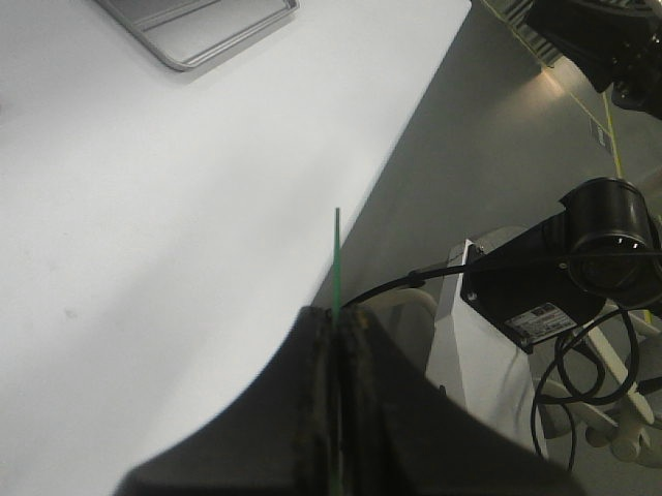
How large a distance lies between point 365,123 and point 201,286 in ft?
0.968

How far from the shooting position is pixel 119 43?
1.234ft

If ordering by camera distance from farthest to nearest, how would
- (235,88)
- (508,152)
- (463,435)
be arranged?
1. (508,152)
2. (235,88)
3. (463,435)

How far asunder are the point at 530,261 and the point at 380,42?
0.374 m

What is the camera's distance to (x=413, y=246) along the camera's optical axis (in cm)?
177.8

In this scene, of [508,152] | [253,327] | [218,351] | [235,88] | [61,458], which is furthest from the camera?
[508,152]

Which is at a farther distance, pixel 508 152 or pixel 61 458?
pixel 508 152

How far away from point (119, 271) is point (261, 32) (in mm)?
311

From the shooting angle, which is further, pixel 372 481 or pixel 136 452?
pixel 136 452

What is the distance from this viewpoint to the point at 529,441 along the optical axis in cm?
45.9

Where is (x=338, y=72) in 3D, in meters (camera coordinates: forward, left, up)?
(0.561, -0.008, 0.168)

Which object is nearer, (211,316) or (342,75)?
(211,316)

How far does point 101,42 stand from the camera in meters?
0.366

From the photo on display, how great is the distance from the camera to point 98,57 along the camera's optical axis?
35.7 centimetres

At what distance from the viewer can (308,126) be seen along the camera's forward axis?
0.474 metres

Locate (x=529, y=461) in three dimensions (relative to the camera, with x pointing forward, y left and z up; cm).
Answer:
(6.1, -2.3, -2.8)

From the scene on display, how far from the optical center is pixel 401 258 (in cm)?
170.2

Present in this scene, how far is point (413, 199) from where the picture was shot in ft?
6.366

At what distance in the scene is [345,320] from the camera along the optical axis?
0.379 ft

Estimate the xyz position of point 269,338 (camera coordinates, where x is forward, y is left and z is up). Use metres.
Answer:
(0.324, 0.040, -0.072)

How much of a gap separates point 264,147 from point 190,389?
0.210 metres

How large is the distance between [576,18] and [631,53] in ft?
0.135

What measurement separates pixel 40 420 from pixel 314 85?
1.268ft
